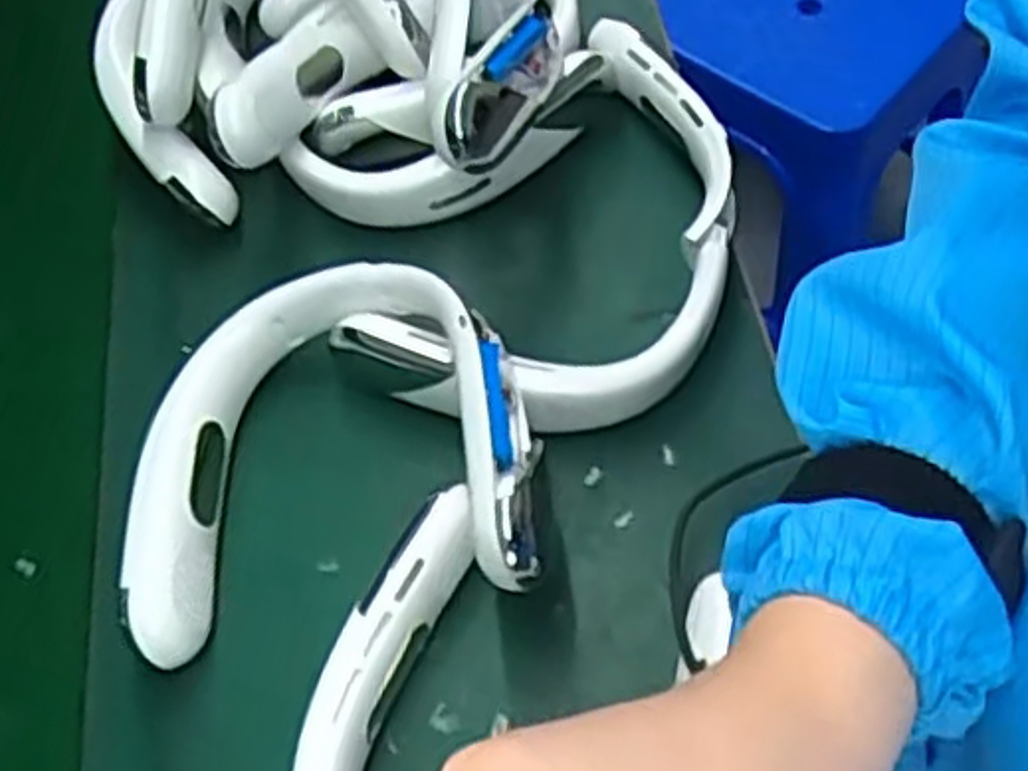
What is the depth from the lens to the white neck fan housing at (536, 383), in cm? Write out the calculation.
Edges: (681, 75), (402, 402)
Real span across the line of sight ≈ 25.5 cm
Apparent span = √((681 − 402)² + (402 − 75)²) = 430 px
Focal length ≈ 1180 px
Depth = focal length × real span / apparent span = 1180 × 25.5 / 430 = 70.0 cm
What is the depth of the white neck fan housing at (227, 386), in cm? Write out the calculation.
Edges: (135, 466), (535, 466)
Real span across the line of sight ≈ 20.7 cm
Apparent span = 535 − 135 = 400 px
Depth = focal length × real span / apparent span = 1180 × 20.7 / 400 = 61.1 cm
